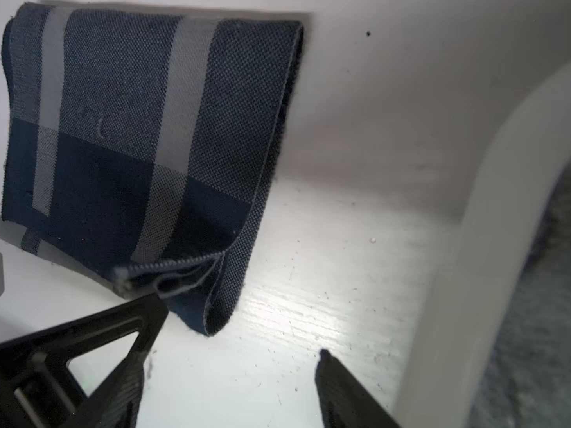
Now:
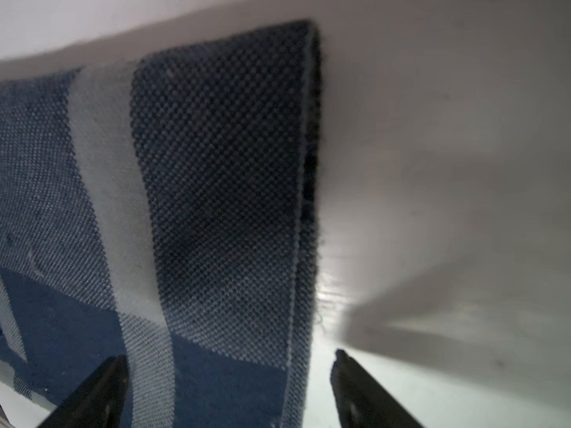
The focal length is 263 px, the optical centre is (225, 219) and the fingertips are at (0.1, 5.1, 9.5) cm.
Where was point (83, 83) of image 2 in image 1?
[188, 20]
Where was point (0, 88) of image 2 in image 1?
[128, 12]
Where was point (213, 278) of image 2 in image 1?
[225, 142]
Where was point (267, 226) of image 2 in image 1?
[261, 116]
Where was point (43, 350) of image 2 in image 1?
[69, 204]
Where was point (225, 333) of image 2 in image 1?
[223, 175]
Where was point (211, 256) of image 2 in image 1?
[227, 129]
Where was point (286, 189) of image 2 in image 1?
[275, 95]
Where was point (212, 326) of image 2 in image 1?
[217, 170]
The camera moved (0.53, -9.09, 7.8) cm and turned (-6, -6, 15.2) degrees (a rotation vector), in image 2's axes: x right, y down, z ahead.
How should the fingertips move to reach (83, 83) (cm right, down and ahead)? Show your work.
Same point in image 1: (188, 20)
Lens distortion: small, but non-square pixels can throw off triangulation
Depth ~ 9.4 cm
Right of the camera ~ -5.1 cm
Down from the camera ~ -4.6 cm
From the fingertips = (right, down, depth) - fingertips = (-5.1, -4.6, 9.4) - (0.1, 5.1, 9.5) = (-5.2, -9.7, -0.1) cm
Would the fingertips close on that exact spot? no
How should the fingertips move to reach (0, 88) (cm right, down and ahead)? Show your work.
Same point in image 1: (128, 12)
Lens distortion: small, but non-square pixels can throw off triangulation
Depth ~ 11.8 cm
Right of the camera ~ -10.2 cm
Down from the camera ~ -5.5 cm
From the fingertips = (right, down, depth) - fingertips = (-10.2, -5.5, 11.8) - (0.1, 5.1, 9.5) = (-10.3, -10.6, 2.3) cm
Would the fingertips close on that exact spot? no
